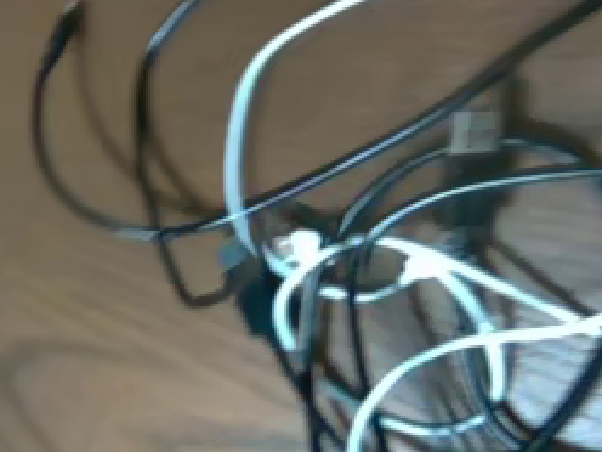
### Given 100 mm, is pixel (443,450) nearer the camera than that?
No.

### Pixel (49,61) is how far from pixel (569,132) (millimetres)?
223

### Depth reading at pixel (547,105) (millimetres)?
242

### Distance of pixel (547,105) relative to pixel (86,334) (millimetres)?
212

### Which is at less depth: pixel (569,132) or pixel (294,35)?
pixel (569,132)

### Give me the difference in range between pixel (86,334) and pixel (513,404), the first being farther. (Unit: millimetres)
99

